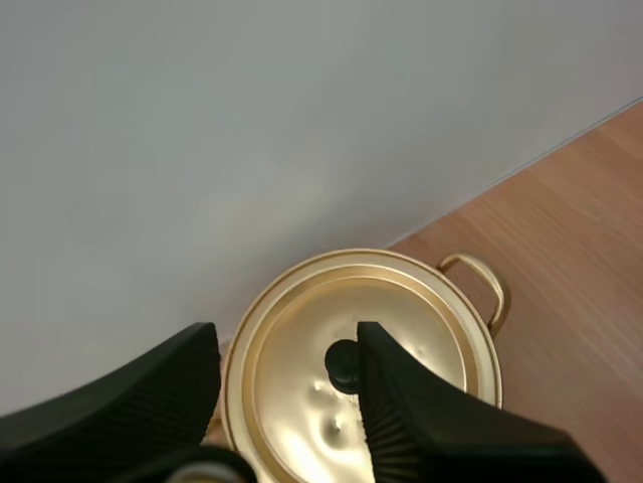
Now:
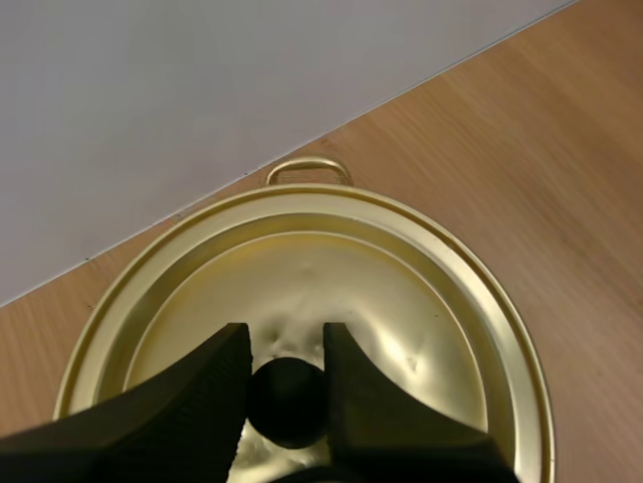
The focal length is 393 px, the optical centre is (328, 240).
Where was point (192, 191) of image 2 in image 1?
hidden
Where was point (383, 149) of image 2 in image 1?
[473, 244]
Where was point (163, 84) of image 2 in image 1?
[280, 211]
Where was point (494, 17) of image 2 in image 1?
[581, 113]
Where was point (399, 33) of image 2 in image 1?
[484, 142]
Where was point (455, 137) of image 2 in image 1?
[548, 230]
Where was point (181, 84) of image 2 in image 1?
[294, 209]
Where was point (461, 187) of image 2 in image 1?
[558, 282]
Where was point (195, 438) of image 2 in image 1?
on the gripper
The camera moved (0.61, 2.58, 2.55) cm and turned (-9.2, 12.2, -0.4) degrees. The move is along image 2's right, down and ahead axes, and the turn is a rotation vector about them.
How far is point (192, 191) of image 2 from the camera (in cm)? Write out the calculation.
Same point in image 1: hidden, so can't triangulate
Estimated depth: about 30.5 cm
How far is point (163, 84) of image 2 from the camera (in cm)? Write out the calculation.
Same point in image 1: (280, 211)
Lens distortion: small
Corrected for the turn = (280, 211) rotated by (9.2, -12.2, 0.4) degrees = (189, 142)
Disparity in y = 142 - 84 = 58 px
Pixels from centre = 142 - 240 = -98 px
Depth = (focal length * move down - pixels from centre * move ahead) / disparity = (393 * 2.58 - (-98) * 2.55) / 58 = (1013.94 - (-249.9)) / 58 = 1263.84 / 58 = 21.8 cm
